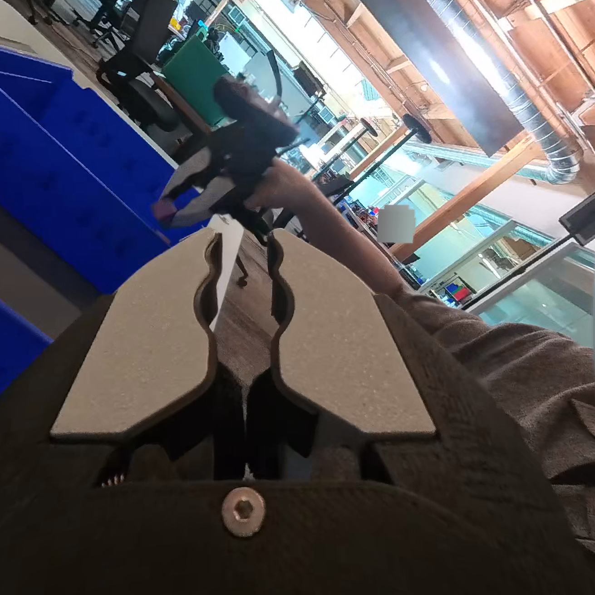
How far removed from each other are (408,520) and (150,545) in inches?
1.33

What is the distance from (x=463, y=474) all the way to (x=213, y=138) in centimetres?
42.6

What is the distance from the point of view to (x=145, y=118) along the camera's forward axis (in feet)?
7.04

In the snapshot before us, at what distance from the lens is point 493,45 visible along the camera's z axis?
3.46m

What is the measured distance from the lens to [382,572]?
0.163ft

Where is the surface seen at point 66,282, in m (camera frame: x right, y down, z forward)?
(-0.235, -0.017, 0.339)

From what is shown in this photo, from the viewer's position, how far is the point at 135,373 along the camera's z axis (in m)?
0.07

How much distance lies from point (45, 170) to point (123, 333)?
32.7 cm

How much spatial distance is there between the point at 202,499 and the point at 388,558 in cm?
2.5

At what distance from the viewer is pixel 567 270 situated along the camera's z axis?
4259 mm

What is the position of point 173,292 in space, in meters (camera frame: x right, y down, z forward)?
(-0.033, -0.002, 0.092)

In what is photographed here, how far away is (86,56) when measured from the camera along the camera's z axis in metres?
3.18

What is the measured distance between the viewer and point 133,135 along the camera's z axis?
1.552 ft

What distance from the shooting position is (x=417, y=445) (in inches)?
2.67

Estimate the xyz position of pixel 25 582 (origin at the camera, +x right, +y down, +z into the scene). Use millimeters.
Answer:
(-33, 33, 43)

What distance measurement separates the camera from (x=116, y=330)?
79 millimetres
